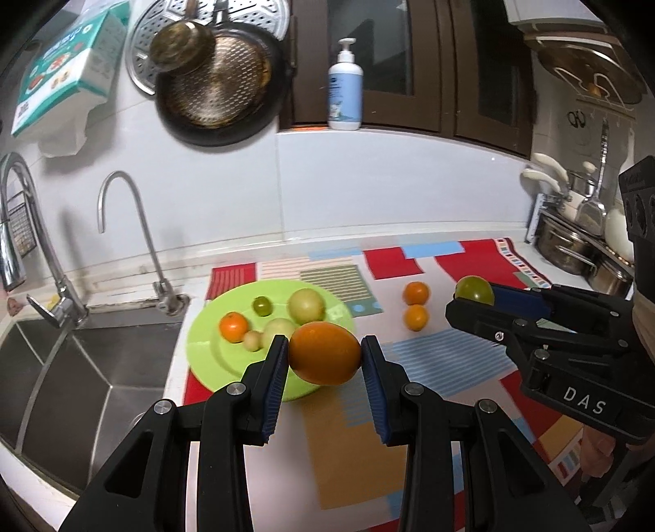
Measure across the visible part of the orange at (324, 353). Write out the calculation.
True span ~ 2.9 cm
Endpoints: (324, 321), (324, 384)
Span in the image = 384 - 321 = 63 px
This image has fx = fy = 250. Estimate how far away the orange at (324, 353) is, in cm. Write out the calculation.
Distance = focal length * true span / span in the image = 250 * 2.9 / 63 = 11.5 cm
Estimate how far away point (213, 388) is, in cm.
22.8
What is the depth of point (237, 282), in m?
0.413
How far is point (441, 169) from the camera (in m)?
0.448
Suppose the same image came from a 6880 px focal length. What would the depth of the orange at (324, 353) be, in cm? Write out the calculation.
Distance = focal length * true span / span in the image = 6880 * 2.9 / 63 = 316.7 cm
